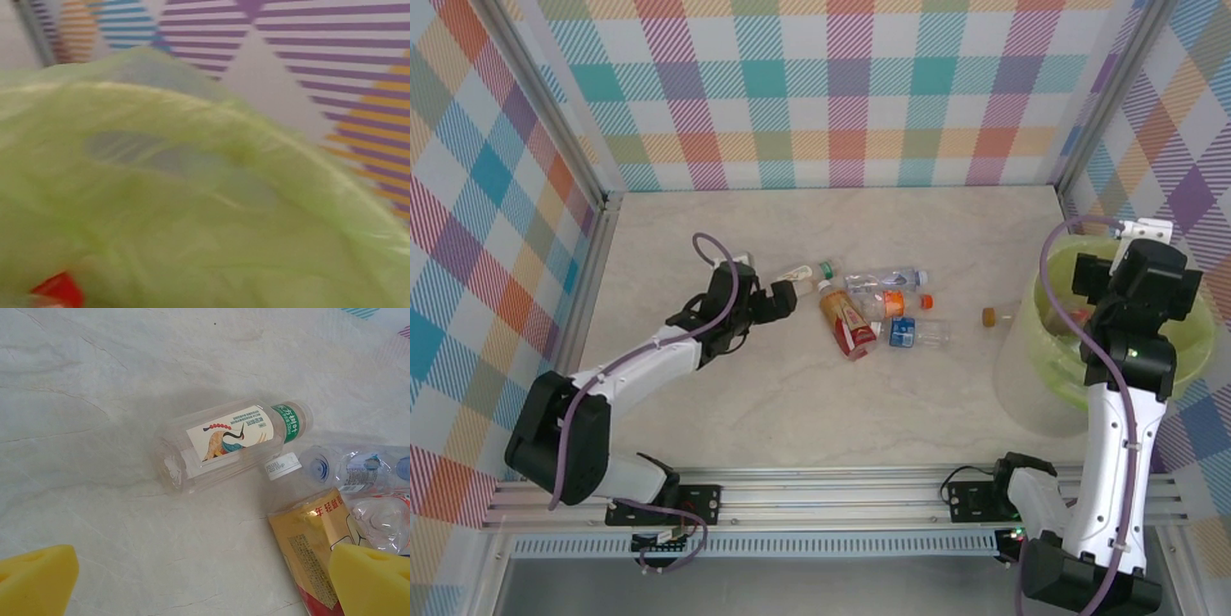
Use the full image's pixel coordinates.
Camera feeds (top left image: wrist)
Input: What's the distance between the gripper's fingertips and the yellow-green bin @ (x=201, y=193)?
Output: Around 126 mm
